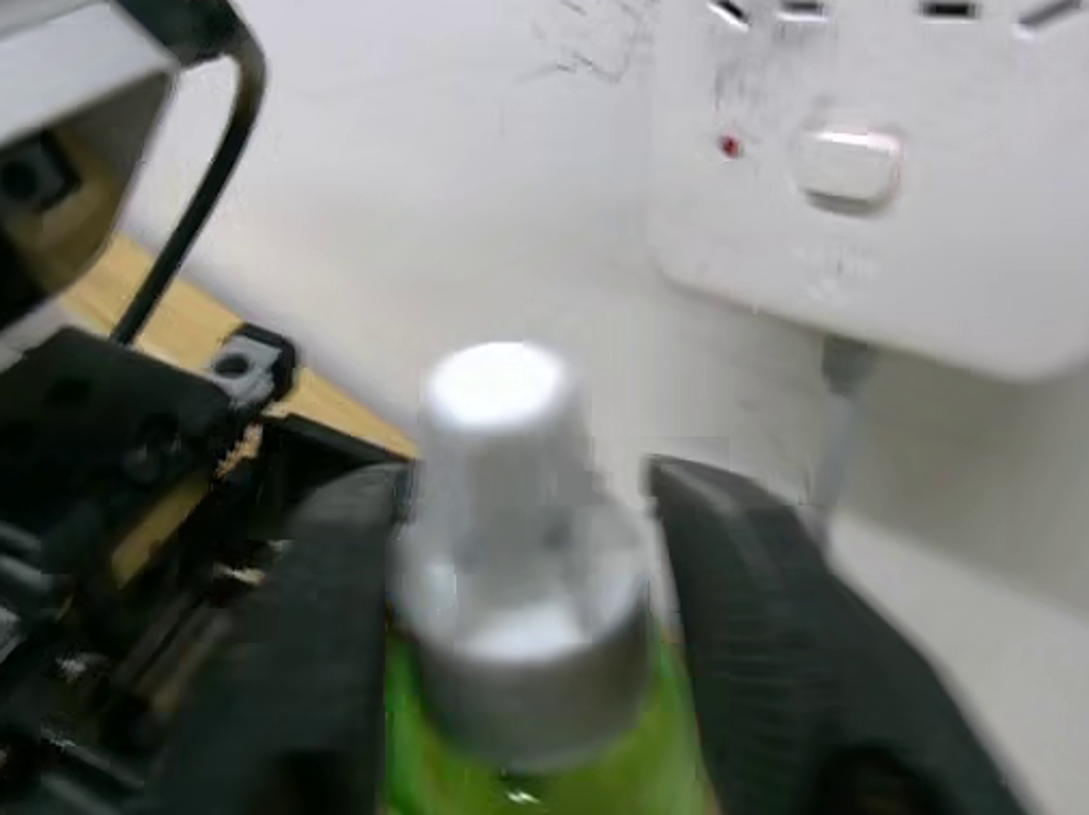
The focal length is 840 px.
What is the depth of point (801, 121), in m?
0.15
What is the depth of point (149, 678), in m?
0.13
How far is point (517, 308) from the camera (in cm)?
33.7
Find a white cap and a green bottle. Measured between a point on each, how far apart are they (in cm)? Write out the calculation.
White cap: pixel (524, 590), depth ≈ 8.1 cm
Green bottle: pixel (500, 633), depth ≈ 8.0 cm
Offset in the image plane ≈ 0.4 cm
Depth offset = 8.1 - 8.0 = 0.1 cm
Straight-line distance = √(offset in the image plane² + depth offset²) = √(0.4² + 0.1²) = 0.4 cm
